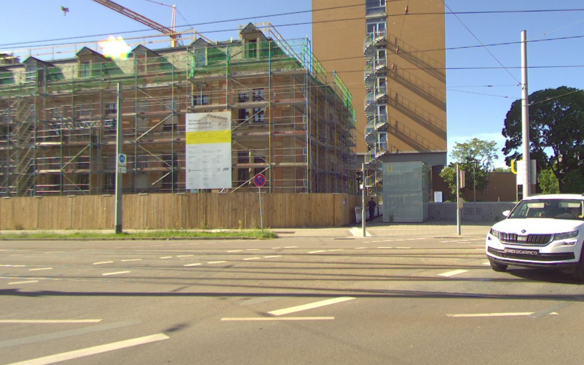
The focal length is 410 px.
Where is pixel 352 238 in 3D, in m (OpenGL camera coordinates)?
(2.64, -2.36, -17.63)

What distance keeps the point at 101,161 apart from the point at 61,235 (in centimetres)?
1391

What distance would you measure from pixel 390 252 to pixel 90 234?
51.3ft

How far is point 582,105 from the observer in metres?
61.3

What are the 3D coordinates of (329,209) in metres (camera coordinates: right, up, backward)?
(2.36, -1.58, -25.24)

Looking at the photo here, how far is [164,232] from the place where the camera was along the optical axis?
66.6 feet

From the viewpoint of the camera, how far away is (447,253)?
11.4 metres

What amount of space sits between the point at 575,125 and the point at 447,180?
24523mm

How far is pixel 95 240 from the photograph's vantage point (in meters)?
19.6

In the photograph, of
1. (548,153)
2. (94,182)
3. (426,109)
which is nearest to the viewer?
(94,182)

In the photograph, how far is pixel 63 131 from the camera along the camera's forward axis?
1382 inches

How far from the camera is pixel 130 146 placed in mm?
33086

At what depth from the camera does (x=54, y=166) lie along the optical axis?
35.1 m

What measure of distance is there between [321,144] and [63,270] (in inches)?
984

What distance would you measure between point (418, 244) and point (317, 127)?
21.6 m

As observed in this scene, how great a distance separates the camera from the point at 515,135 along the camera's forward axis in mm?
74229

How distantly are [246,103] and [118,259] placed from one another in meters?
18.1

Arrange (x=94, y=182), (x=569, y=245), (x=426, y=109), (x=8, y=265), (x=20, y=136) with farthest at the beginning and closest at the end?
(x=426, y=109)
(x=20, y=136)
(x=94, y=182)
(x=8, y=265)
(x=569, y=245)

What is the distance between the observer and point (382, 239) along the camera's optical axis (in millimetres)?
16935

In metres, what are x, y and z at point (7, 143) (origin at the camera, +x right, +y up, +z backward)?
(-23.71, 3.12, -36.76)

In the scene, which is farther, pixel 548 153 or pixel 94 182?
pixel 548 153

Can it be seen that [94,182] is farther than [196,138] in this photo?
Yes
